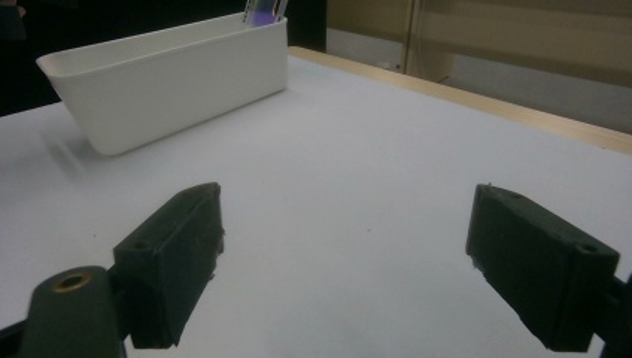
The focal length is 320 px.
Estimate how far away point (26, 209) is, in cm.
28.4
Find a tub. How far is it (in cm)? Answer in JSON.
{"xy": [172, 73], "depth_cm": 34.1}
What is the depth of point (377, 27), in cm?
165.1
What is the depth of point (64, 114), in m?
0.43
